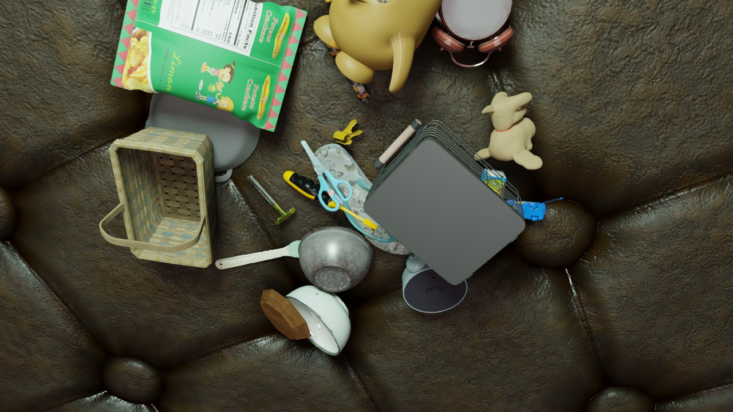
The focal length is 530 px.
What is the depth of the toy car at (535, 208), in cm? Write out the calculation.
Opposite edges: (506, 201), (563, 198)
Physical size parallel to the image plane ~ 10.3 cm
Size in the image = sqrt((563 - 506)**2 + (201 - 198)**2) = 57 px
Distance = focal length * physical size / size in the image = 530 * 10.3 / 57 = 95.8 cm
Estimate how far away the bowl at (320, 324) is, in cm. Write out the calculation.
Opposite edges: (303, 286), (338, 354)
Physical size parallel to the image plane ~ 15.2 cm
Size in the image = sqrt((338 - 303)**2 + (354 - 286)**2) = 76 px
Distance = focal length * physical size / size in the image = 530 * 15.2 / 76 = 106.0 cm
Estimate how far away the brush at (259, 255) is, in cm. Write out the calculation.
Opposite edges: (216, 267), (299, 246)
Physical size parallel to the image plane ~ 17.0 cm
Size in the image = sqrt((299 - 216)**2 + (267 - 246)**2) = 86 px
Distance = focal length * physical size / size in the image = 530 * 17.0 / 86 = 104.8 cm
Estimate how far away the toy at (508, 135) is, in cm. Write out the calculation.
Opposite edges: (527, 92), (527, 169)
Physical size parallel to the image plane ~ 12.6 cm
Size in the image = 169 - 92 = 77 px
Distance = focal length * physical size / size in the image = 530 * 12.6 / 77 = 86.7 cm
